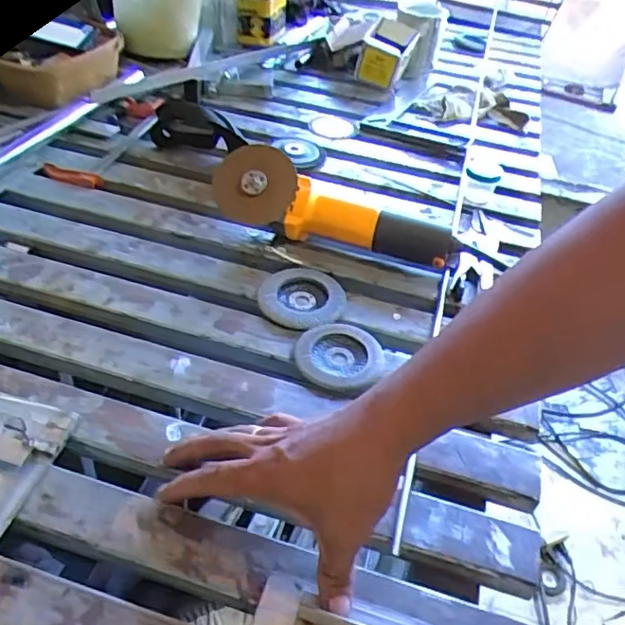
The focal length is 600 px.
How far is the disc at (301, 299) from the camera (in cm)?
64.7
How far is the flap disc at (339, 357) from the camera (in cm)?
58.8
